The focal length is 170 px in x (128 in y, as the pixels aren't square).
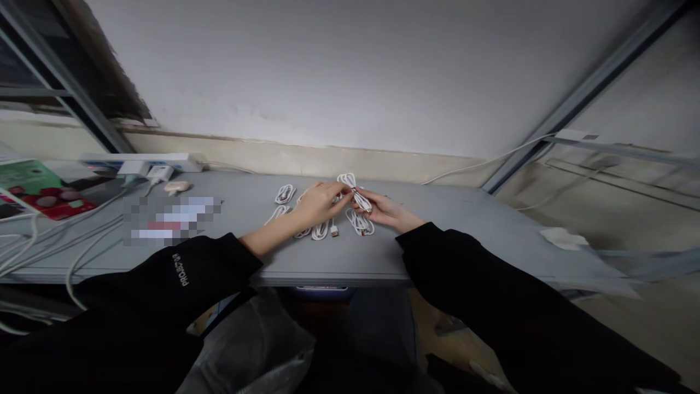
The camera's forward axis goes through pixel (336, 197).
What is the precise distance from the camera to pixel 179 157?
18.15 inches

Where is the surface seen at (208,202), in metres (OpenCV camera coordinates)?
(-0.278, 0.015, 0.375)

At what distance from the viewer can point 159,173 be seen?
44.5cm

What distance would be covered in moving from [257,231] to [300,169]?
351 mm

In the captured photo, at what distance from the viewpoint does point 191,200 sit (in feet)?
1.16

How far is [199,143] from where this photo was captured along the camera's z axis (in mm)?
490

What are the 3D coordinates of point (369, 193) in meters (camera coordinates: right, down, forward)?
(0.061, -0.010, 0.313)

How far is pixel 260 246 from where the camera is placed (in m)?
0.24

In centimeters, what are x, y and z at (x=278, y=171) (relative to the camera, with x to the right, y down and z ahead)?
(-18.7, -11.4, 55.8)

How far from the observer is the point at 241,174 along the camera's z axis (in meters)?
0.55

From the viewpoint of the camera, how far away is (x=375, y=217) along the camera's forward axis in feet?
1.08

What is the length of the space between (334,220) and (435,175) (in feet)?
1.40

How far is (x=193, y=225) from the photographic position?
13.72 inches

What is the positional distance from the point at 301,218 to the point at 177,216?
0.26 m

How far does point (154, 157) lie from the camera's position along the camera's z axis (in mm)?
448
